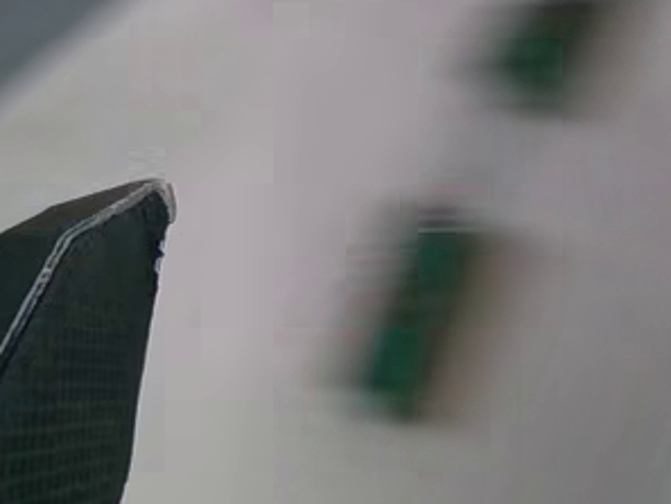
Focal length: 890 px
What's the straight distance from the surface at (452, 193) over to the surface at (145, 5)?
8.5 centimeters
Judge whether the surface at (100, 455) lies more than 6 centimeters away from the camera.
Yep
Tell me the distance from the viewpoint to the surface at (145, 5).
20.6 centimeters
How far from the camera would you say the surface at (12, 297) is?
7.3 centimeters
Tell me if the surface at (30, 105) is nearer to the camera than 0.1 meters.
Nope
